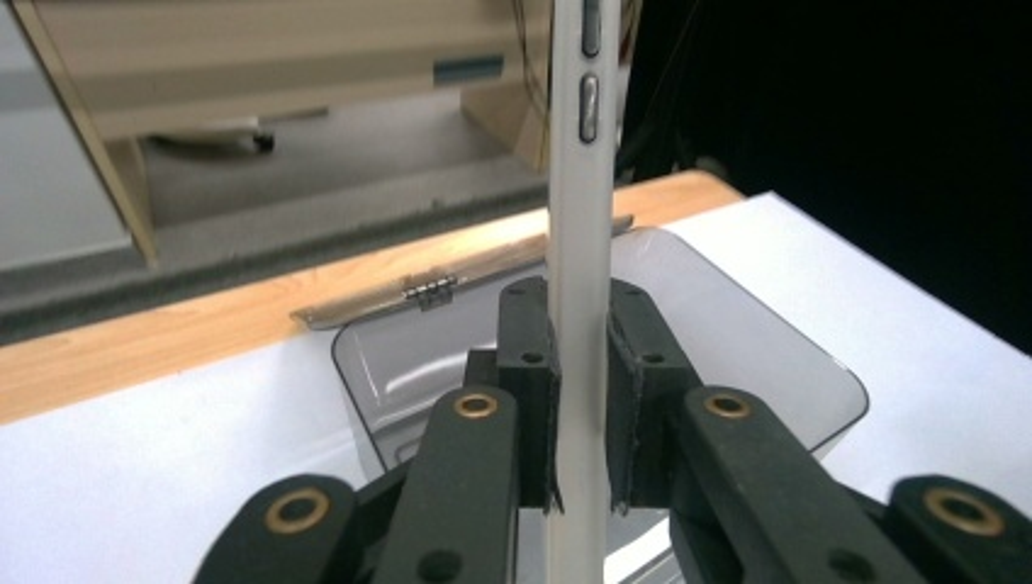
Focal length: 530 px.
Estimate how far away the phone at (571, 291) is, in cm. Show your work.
Actual size ≈ 1.1 cm
Edges: (548, 291), (608, 292)
Size in the image = √((608 − 548)² + (292 − 291)²) = 60 px
Distance = focal length × actual size ÷ size in the image = 530 × 1.1 ÷ 60 = 9.7 cm
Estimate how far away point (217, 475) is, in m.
0.30
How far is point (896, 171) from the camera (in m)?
1.02
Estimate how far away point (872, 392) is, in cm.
38.9
